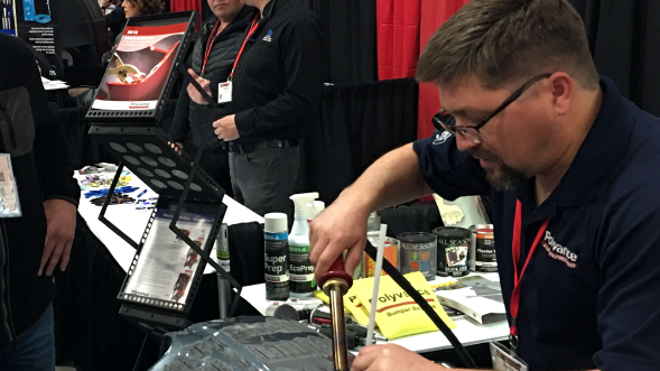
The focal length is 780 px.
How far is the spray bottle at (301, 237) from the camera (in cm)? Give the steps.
Edge pixels: (303, 192), (300, 293)
Physical size ≈ 28.5 cm
Size in pixels = sqrt((303 - 300)^2 + (293 - 192)^2) = 101 px
Distance = focal length * physical size / size in pixels = 780 * 28.5 / 101 = 220.1 cm
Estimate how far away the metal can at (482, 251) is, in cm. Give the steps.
Edge pixels: (484, 224), (484, 272)
Physical size ≈ 14.1 cm
Size in pixels = 272 - 224 = 48 px
Distance = focal length * physical size / size in pixels = 780 * 14.1 / 48 = 229.1 cm
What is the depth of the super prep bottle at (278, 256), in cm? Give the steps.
Edge pixels: (276, 212), (277, 300)
Physical size ≈ 24.6 cm
Size in pixels = sqrt((277 - 276)^2 + (300 - 212)^2) = 88 px
Distance = focal length * physical size / size in pixels = 780 * 24.6 / 88 = 218.0 cm
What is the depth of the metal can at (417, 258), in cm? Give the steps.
Edge pixels: (428, 232), (429, 280)
Physical size ≈ 13.7 cm
Size in pixels = sqrt((429 - 428)^2 + (280 - 232)^2) = 48 px
Distance = focal length * physical size / size in pixels = 780 * 13.7 / 48 = 222.6 cm
